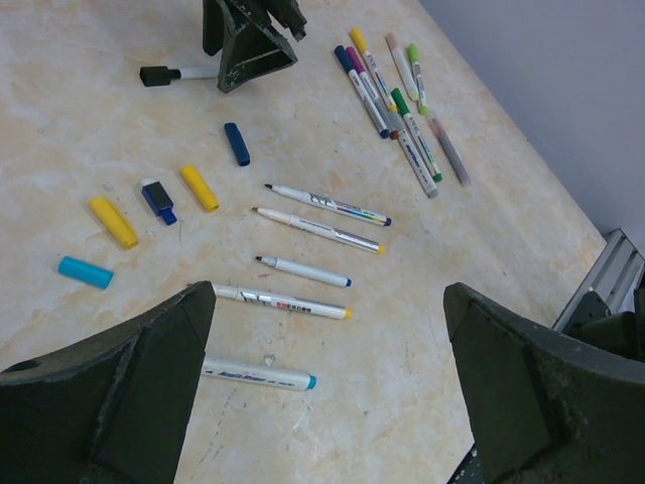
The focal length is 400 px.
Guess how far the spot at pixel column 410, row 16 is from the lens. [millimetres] Roughly 656 mm.
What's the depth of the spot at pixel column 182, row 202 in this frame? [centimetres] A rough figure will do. Roughly 32 cm.
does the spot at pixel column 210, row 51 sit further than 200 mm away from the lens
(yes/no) Yes.
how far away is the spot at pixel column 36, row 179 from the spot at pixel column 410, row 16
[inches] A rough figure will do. Roughly 24 in.
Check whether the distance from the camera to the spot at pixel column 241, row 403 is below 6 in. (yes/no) No.
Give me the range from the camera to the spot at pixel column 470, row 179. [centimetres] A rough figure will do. Roughly 51 cm.
